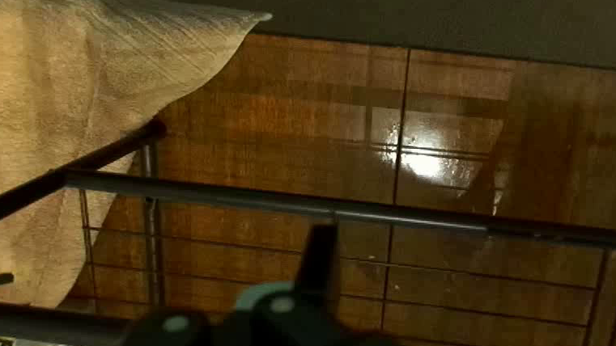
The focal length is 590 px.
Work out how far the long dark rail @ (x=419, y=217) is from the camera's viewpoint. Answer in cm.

38.4 cm

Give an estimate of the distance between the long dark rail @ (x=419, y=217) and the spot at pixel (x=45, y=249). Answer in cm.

42.7 cm

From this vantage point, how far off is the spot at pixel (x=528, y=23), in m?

0.477 m

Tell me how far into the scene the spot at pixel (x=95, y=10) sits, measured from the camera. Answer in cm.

54.2 cm

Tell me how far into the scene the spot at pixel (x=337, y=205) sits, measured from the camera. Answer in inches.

15.7 in

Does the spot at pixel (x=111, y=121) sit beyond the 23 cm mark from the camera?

yes

